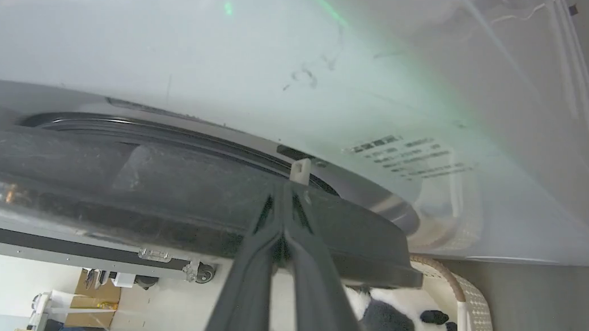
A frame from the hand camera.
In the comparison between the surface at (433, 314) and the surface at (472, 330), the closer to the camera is the surface at (472, 330).
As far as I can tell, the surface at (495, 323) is four hundred forty-five millimetres from the camera.
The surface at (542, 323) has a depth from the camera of four hundred six millimetres.
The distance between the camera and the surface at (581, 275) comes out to three hundred ninety millimetres.
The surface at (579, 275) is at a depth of three hundred ninety-two millimetres.
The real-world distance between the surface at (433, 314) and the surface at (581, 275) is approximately two hundred eight millimetres.
